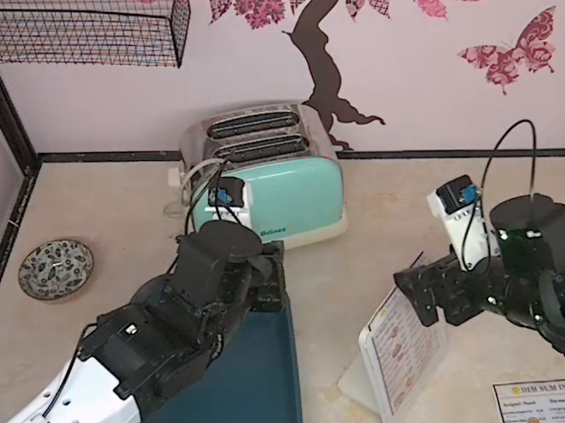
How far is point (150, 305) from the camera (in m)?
0.558
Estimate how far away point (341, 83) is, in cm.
117.6
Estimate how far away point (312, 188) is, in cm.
101.0
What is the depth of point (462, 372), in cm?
94.4
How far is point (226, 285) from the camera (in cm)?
53.5
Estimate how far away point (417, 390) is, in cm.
93.1
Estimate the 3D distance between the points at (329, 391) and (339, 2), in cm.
62.5
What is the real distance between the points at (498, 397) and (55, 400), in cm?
66.3
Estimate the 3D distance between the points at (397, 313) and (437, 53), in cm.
53.3
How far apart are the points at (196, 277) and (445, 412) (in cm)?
53.7
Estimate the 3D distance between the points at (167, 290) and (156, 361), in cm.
7.0
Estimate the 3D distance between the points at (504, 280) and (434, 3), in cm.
61.0
